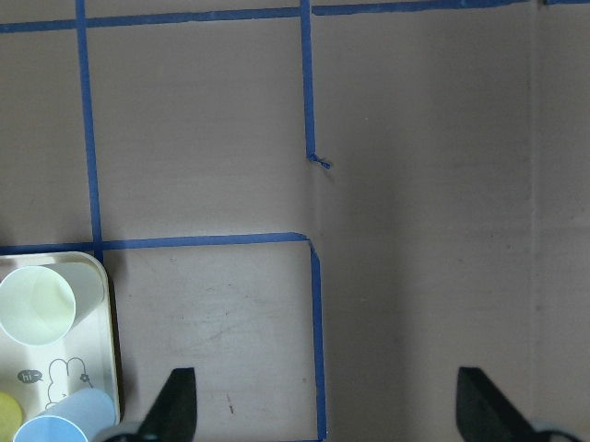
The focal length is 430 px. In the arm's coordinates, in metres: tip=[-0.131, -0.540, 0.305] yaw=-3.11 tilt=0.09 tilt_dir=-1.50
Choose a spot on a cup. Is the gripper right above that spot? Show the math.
Cup: pixel (46, 299)
Where the gripper would land: (312, 267)
Gap right in the picture ~ -0.297 m
Gap up in the picture ~ -0.030 m
Picture right, in the arm's axes = (cos(yaw), sin(yaw)) = (cos(-3.11), sin(-3.11)) = (-1.000, -0.032)
Picture up, in the arm's axes = (-sin(yaw), cos(yaw)) = (0.032, -1.000)
Move = gap right * picture right + gap up * picture up = -0.297 * (-1.000, -0.032) + (-0.030) * (0.032, -1.000) = (0.296, 0.040) m
Goal = tip + move = (-0.131, -0.540) + (0.296, 0.040) = (0.165, -0.500) m
Distance to move = sqrt(0.296**2 + 0.040**2) = 0.299 m
Lined up (within 0.02 m)? 0.299 >= 0.02, so no
